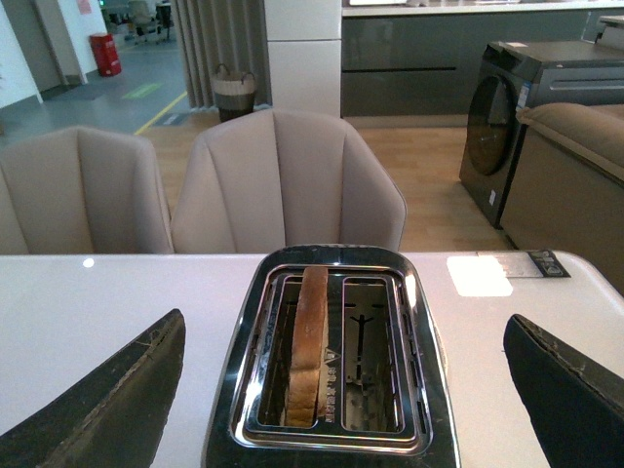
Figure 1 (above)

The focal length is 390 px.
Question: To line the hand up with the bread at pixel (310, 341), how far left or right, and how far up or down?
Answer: left: 0.9cm, down: 10.6cm

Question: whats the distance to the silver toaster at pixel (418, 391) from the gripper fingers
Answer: 18.4cm

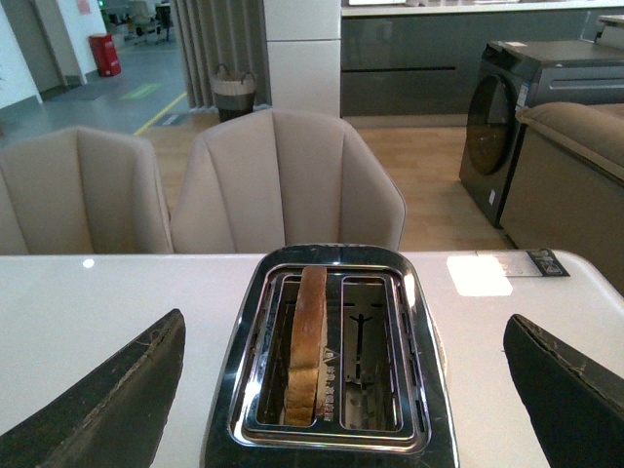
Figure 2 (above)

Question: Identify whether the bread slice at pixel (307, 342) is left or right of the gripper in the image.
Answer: left

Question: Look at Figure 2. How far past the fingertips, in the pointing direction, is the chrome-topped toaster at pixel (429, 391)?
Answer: 9.0cm

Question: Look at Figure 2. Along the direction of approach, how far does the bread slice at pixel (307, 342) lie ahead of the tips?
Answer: 10.3cm

